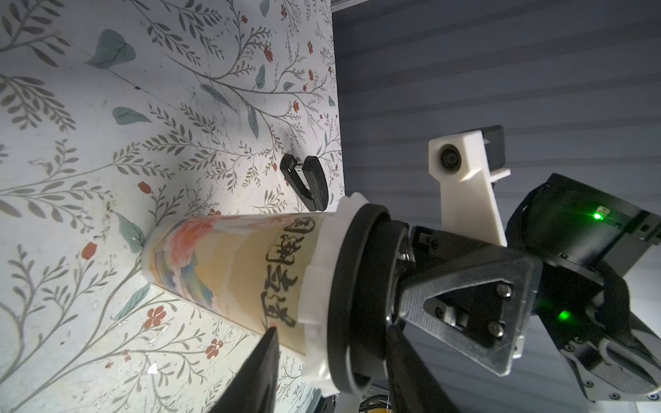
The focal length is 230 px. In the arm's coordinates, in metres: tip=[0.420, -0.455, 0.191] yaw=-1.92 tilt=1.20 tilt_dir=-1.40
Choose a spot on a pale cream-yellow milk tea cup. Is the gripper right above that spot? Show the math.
Pale cream-yellow milk tea cup: pixel (229, 265)
Where the gripper would land: (329, 337)
Offset right in the image: about 0.003 m
Offset up in the image: about 0.022 m
Image right, in the arm's axes = (cos(yaw), sin(yaw)) = (cos(-1.92), sin(-1.92)) = (-0.342, -0.940)
Image up, in the arm's axes = (-sin(yaw), cos(yaw)) = (0.940, -0.342)
Move = offset right * image right + offset up * image up = 0.003 * (-0.342, -0.940) + 0.022 * (0.940, -0.342) = (0.020, -0.010) m
Goal = tip + move = (0.420, -0.455) + (0.020, -0.010) = (0.440, -0.465) m
Length of the move = sqrt(0.020^2 + (-0.010)^2) = 0.022 m
Lined up (within 0.02 m)? 0.022 >= 0.02, so no
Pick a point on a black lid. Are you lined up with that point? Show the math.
Black lid: pixel (357, 297)
Where the gripper would land: (329, 337)
Offset right in the image: about 0.001 m
Offset up in the image: about 0.017 m
Image right, in the arm's axes = (cos(yaw), sin(yaw)) = (cos(-1.92), sin(-1.92)) = (-0.342, -0.940)
Image up, in the arm's axes = (-sin(yaw), cos(yaw)) = (0.940, -0.342)
Move = offset right * image right + offset up * image up = 0.001 * (-0.342, -0.940) + 0.017 * (0.940, -0.342) = (0.016, -0.007) m
Goal = tip + move = (0.420, -0.455) + (0.016, -0.007) = (0.436, -0.462) m
Length of the move = sqrt(0.016^2 + (-0.007)^2) = 0.017 m
Lined up (within 0.02 m)? 0.017 < 0.02, so yes
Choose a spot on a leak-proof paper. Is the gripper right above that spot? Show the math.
Leak-proof paper: pixel (319, 286)
Where the gripper would land: (329, 337)
Offset right in the image: about -0.004 m
Offset up in the image: about 0.021 m
Image right, in the arm's axes = (cos(yaw), sin(yaw)) = (cos(-1.92), sin(-1.92)) = (-0.342, -0.940)
Image up, in the arm's axes = (-sin(yaw), cos(yaw)) = (0.940, -0.342)
Move = offset right * image right + offset up * image up = -0.004 * (-0.342, -0.940) + 0.021 * (0.940, -0.342) = (0.021, -0.003) m
Goal = tip + move = (0.420, -0.455) + (0.021, -0.003) = (0.441, -0.458) m
Length of the move = sqrt(0.021^2 + (-0.003)^2) = 0.021 m
Lined up (within 0.02 m)? 0.021 >= 0.02, so no
